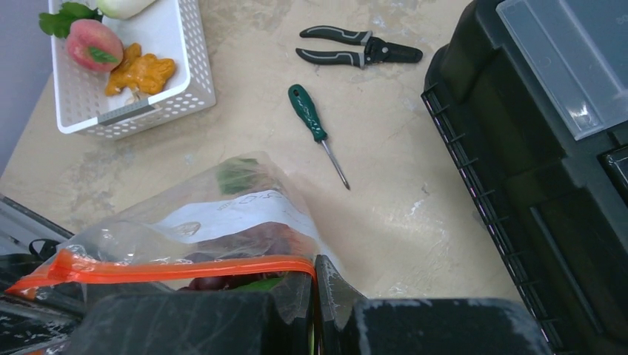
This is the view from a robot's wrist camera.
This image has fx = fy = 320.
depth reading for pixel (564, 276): 227 mm
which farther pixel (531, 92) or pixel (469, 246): Pixel (469, 246)
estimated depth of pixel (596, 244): 191 mm
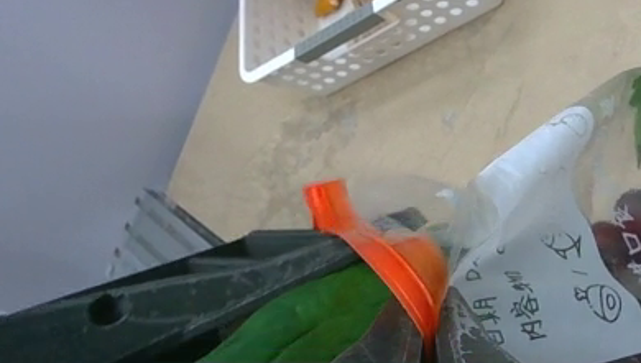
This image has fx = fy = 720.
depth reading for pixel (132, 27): 743 mm
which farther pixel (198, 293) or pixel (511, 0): Pixel (511, 0)
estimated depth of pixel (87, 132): 758 mm
